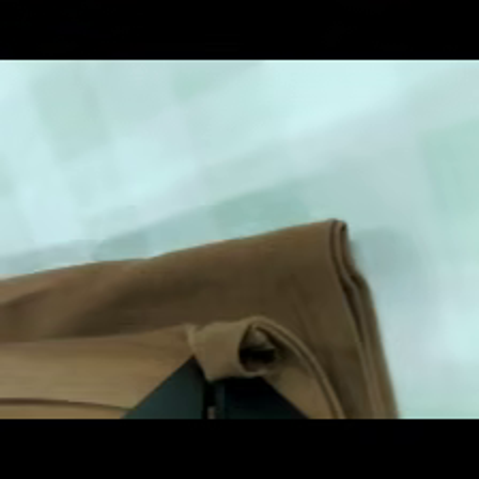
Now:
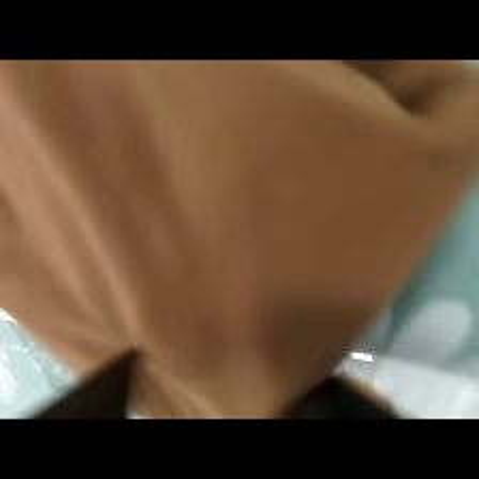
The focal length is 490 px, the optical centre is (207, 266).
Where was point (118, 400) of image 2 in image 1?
on the gripper
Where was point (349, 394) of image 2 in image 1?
on the gripper
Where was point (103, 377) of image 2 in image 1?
on the gripper
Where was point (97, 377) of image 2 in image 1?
on the gripper
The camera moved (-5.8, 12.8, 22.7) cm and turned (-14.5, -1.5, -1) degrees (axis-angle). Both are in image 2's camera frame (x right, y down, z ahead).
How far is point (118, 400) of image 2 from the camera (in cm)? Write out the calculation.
In image 1: it moves with the camera, so can't triangulate
Depth: about 16.0 cm
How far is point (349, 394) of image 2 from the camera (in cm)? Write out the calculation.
In image 1: it moves with the camera, so can't triangulate
Depth: about 14.6 cm
